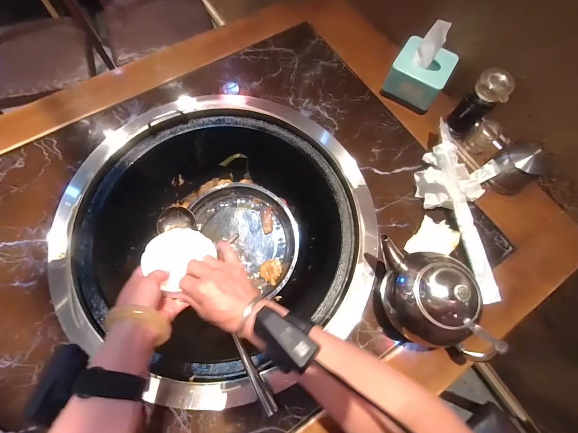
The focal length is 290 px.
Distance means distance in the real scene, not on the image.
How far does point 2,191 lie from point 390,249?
71.6 centimetres

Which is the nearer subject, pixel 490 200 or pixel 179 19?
pixel 490 200

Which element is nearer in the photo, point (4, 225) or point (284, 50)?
point (4, 225)

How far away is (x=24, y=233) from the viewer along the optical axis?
0.52 meters

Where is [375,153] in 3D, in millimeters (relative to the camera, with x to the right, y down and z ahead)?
(186, -136, 620)

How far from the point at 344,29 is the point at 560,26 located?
434 mm

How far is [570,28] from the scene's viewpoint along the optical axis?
549 millimetres

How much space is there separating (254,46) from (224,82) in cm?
13.5

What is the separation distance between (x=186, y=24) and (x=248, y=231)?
1114 millimetres

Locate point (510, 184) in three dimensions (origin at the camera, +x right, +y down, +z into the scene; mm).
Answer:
(444, -63, 579)

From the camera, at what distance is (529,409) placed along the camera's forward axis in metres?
1.08

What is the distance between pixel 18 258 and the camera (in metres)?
0.51

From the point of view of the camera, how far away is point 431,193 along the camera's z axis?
0.55 m

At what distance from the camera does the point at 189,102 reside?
630 millimetres

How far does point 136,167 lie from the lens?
0.61m

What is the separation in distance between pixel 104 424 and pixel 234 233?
42.0 centimetres

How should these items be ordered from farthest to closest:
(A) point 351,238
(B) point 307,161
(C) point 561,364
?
(C) point 561,364 > (B) point 307,161 > (A) point 351,238

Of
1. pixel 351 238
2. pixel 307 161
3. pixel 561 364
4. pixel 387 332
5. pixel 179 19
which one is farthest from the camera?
pixel 179 19

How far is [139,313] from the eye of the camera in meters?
0.34

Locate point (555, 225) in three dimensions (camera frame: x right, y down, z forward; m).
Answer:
(0.528, 0.017, 0.573)

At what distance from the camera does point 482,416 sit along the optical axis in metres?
0.79

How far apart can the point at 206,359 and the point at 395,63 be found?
709mm

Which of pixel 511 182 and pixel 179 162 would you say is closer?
pixel 511 182
